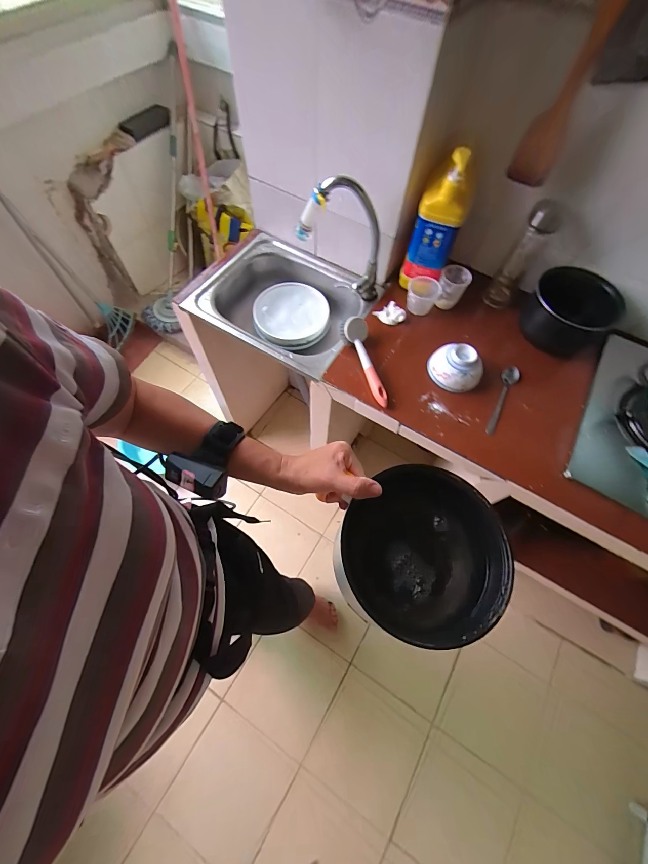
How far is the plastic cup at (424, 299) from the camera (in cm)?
75.8
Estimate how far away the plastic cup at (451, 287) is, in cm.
75.7
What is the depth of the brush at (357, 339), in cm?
67.8
